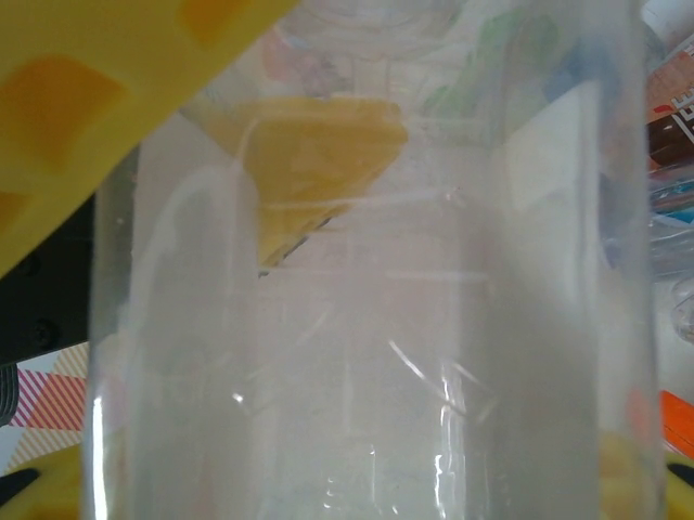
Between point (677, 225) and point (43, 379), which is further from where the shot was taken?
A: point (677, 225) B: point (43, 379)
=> B: point (43, 379)
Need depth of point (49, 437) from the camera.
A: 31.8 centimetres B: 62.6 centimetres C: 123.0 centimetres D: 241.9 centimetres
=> B: 62.6 centimetres
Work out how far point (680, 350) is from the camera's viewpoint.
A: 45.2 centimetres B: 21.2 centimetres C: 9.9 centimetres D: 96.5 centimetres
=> B: 21.2 centimetres
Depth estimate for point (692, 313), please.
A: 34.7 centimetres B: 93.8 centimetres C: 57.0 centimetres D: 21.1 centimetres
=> D: 21.1 centimetres
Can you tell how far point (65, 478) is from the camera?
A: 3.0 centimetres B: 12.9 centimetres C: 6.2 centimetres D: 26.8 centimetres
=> C: 6.2 centimetres
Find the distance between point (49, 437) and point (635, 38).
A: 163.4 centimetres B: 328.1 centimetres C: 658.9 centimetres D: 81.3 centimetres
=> D: 81.3 centimetres
